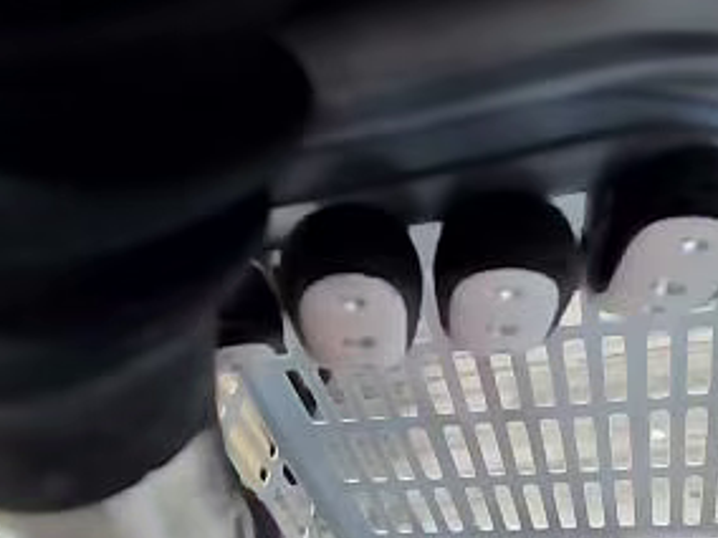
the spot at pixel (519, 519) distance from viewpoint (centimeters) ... 33.2
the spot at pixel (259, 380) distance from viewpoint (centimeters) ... 32.8
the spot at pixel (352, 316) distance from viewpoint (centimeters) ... 9.1
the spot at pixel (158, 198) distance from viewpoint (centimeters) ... 5.8
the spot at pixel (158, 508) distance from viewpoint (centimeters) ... 7.4
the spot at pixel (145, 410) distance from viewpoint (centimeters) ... 6.7
